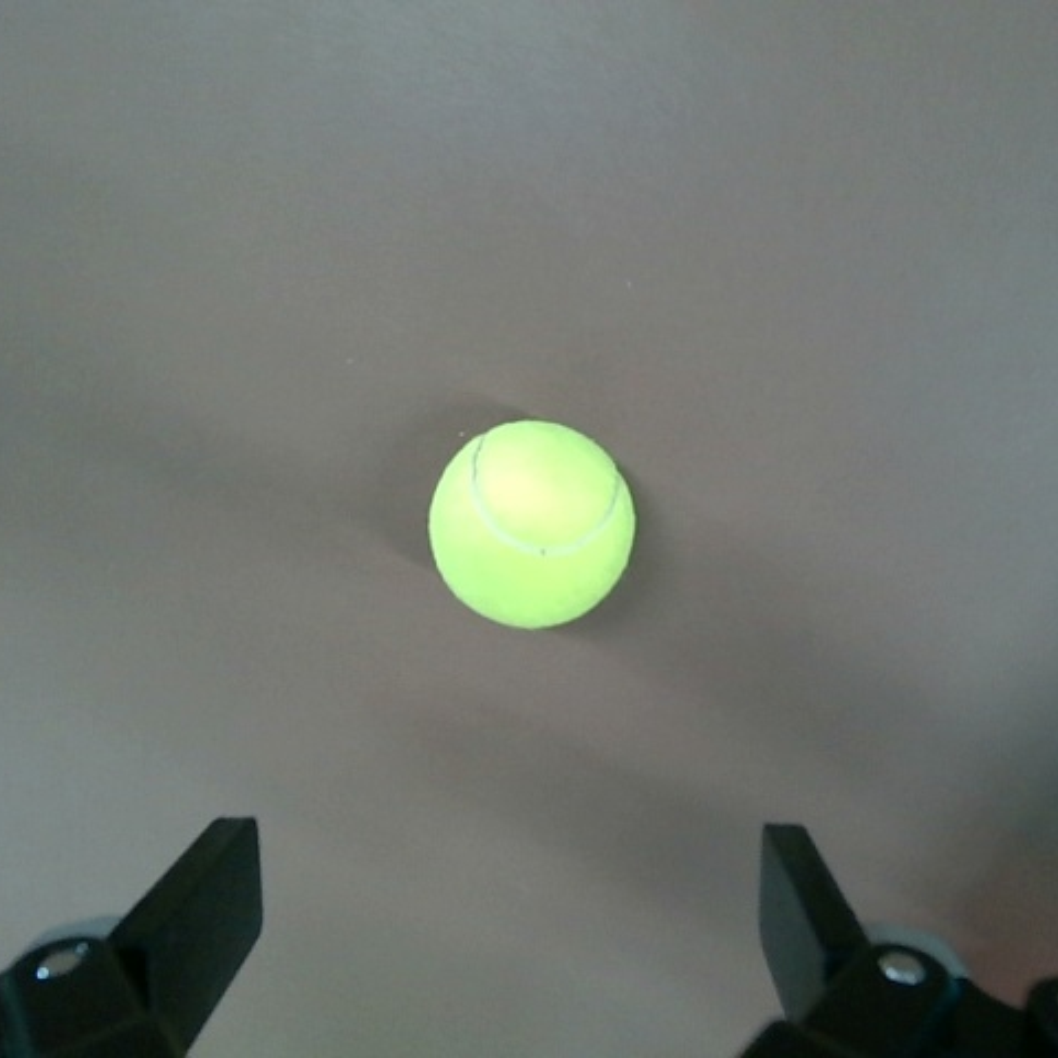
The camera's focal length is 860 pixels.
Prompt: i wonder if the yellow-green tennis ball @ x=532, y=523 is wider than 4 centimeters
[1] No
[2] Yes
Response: 2

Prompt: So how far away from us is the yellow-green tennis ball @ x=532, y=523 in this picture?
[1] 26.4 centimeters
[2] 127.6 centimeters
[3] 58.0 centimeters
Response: 1

